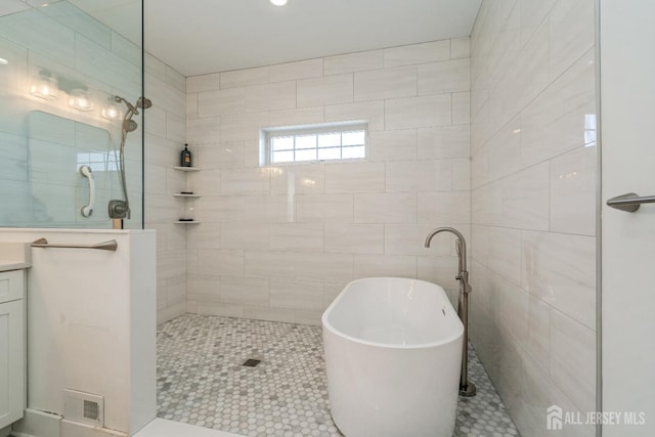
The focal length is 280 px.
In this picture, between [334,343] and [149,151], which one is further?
[149,151]

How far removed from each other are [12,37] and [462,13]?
292 cm

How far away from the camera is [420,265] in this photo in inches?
102

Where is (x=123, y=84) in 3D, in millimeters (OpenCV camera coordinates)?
(-1127, -740, 1533)

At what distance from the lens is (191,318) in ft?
9.90

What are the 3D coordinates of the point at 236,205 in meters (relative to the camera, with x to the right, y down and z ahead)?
(-1.00, -0.15, 3.05)

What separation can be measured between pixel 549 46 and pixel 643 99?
1.98 feet

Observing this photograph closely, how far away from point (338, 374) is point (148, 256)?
43.3 inches

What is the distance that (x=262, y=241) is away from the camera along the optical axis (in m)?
2.98

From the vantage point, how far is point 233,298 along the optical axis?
3064mm

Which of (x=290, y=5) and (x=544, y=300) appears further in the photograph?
(x=290, y=5)

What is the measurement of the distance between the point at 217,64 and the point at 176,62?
0.42 metres

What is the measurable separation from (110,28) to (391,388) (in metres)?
2.41

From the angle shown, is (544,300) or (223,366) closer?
(544,300)

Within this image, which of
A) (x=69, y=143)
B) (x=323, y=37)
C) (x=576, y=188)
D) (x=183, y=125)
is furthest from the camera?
(x=183, y=125)

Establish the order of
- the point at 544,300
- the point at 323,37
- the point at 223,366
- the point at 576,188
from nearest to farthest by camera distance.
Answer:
1. the point at 576,188
2. the point at 544,300
3. the point at 223,366
4. the point at 323,37

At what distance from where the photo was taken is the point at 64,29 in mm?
1572

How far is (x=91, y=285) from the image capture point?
1.35 m

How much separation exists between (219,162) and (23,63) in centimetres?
167

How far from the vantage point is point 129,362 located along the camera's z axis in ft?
4.29

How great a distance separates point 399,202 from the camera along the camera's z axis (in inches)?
104

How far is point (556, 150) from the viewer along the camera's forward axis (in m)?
1.10

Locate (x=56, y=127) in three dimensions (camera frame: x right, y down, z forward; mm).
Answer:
(-1497, -504, 1535)
